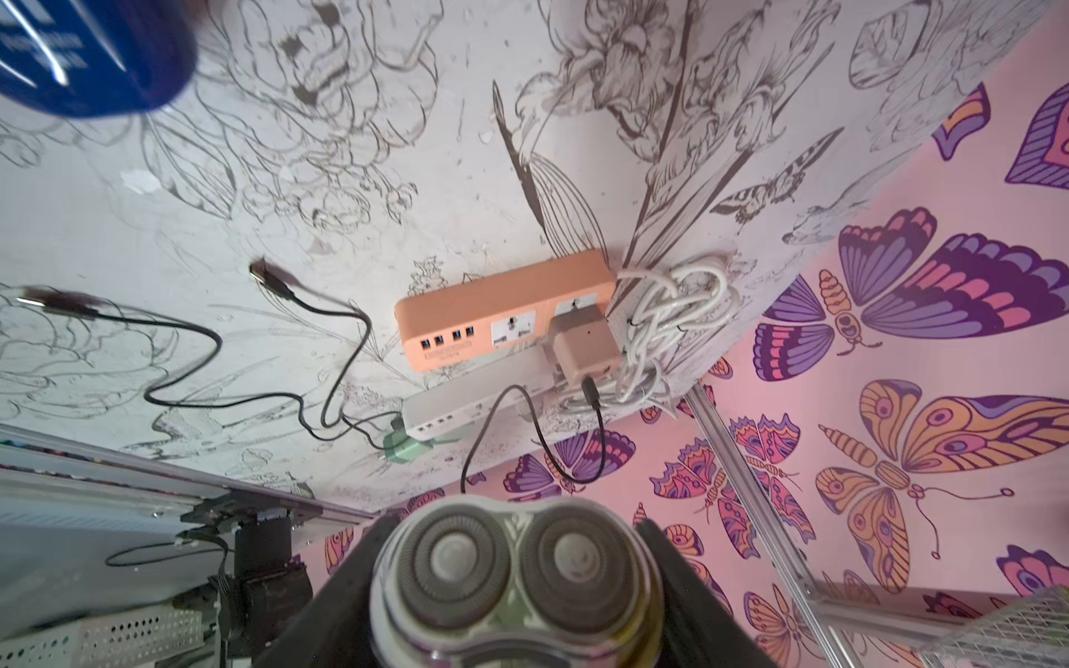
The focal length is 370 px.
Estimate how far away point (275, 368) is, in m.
0.275
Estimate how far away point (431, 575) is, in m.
0.065
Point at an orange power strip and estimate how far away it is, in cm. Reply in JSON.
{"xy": [462, 321], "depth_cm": 25.3}
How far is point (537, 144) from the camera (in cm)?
19.7
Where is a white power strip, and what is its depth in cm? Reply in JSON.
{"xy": [458, 402], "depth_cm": 37.4}
